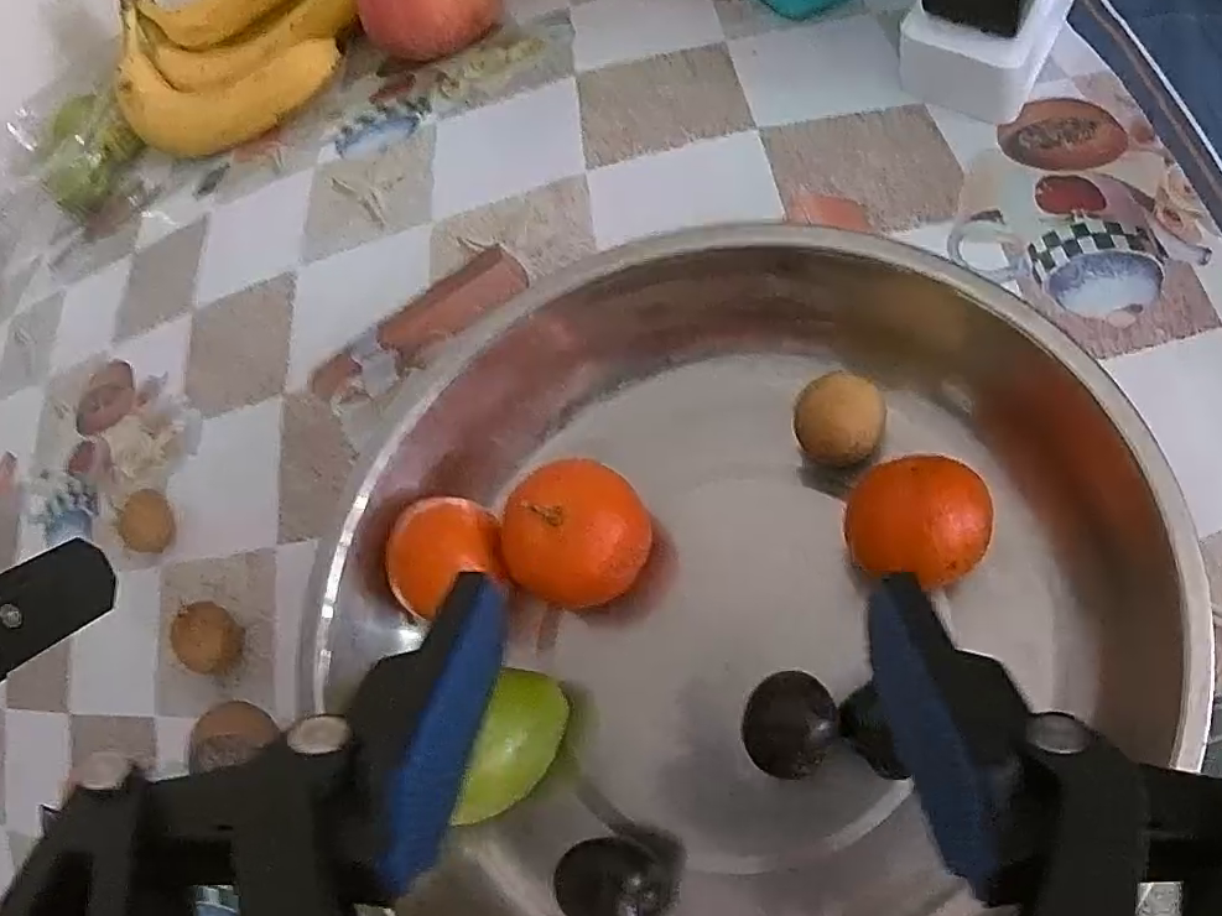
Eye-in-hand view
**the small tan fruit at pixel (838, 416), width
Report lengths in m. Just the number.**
0.024

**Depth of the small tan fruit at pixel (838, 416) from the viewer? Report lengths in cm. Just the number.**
19.8

